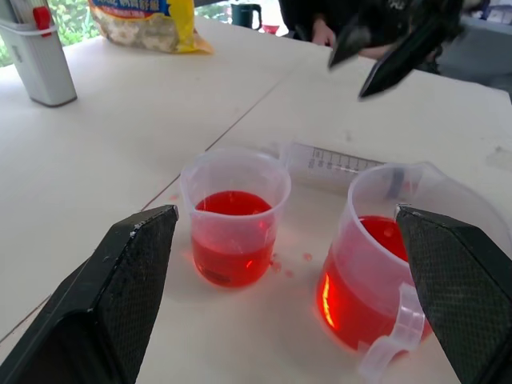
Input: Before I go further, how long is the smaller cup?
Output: Approx. 10.5 cm.
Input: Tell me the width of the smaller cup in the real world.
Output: Approx. 6.4 cm.
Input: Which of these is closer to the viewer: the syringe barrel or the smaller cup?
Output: The smaller cup.
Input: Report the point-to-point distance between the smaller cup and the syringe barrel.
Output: Approx. 17.7 cm.
